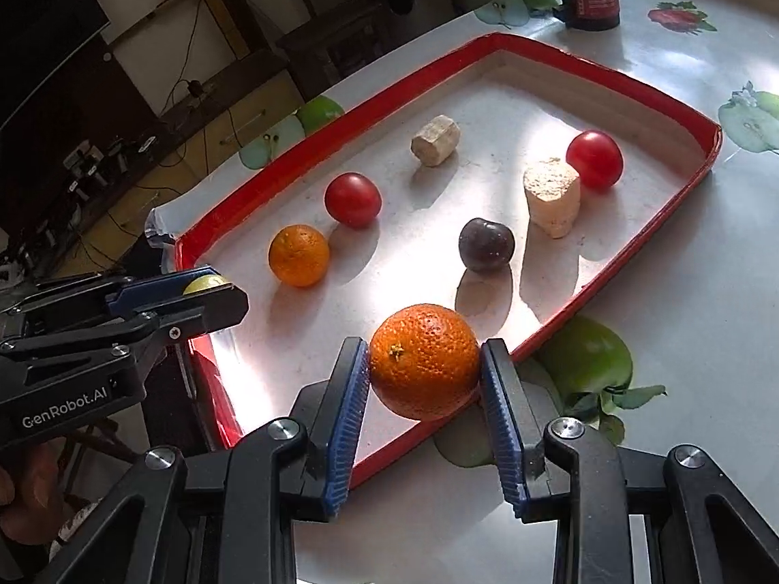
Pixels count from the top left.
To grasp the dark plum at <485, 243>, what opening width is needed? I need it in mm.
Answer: about 27 mm
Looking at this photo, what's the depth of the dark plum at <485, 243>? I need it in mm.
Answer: about 195 mm
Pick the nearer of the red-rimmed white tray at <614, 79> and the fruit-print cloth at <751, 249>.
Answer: the fruit-print cloth
